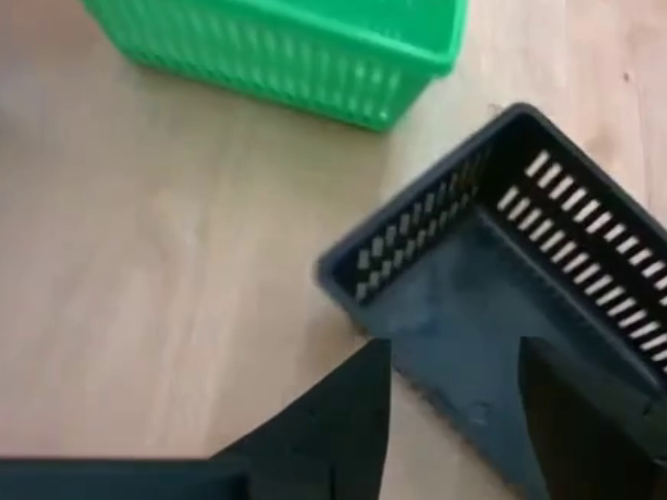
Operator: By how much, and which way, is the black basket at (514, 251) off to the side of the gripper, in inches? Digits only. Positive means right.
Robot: +1.5
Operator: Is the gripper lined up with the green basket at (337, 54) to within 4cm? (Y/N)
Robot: N.
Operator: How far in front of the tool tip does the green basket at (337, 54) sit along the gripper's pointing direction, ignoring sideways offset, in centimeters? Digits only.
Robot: 9.9
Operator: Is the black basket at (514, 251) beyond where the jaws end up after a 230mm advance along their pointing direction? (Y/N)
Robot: N.
